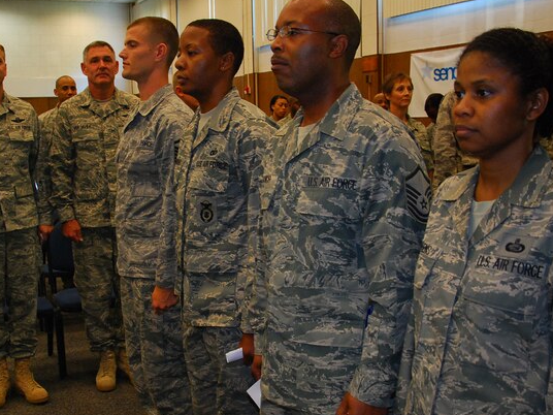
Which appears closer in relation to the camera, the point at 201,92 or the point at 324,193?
the point at 324,193

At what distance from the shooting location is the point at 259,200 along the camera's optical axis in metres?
2.06

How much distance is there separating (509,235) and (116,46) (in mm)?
19690

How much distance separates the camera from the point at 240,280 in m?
2.08

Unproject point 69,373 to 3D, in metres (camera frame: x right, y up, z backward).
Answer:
(-1.32, -1.06, -4.03)

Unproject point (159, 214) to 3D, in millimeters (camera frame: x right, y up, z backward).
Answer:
(-497, -29, -2723)

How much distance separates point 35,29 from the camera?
61.6 feet

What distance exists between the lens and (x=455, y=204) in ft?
4.60

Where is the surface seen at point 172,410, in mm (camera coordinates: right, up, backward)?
(-422, -825, -2595)

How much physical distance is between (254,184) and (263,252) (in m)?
0.35

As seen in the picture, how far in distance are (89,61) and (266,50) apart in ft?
32.6

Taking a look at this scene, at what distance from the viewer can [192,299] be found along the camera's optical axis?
2240 millimetres

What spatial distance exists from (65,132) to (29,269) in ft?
2.71

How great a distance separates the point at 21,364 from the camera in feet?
12.0

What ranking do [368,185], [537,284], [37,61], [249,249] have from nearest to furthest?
1. [537,284]
2. [368,185]
3. [249,249]
4. [37,61]

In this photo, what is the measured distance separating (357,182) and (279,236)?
27 cm

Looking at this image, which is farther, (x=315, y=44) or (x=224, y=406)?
(x=224, y=406)

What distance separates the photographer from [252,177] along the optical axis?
2.16 meters

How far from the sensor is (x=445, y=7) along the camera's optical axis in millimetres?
9381

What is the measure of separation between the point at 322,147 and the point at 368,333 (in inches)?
19.3

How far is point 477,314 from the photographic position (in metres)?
1.28

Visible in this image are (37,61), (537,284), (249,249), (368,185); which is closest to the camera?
(537,284)

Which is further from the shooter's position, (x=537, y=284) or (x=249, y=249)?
(x=249, y=249)
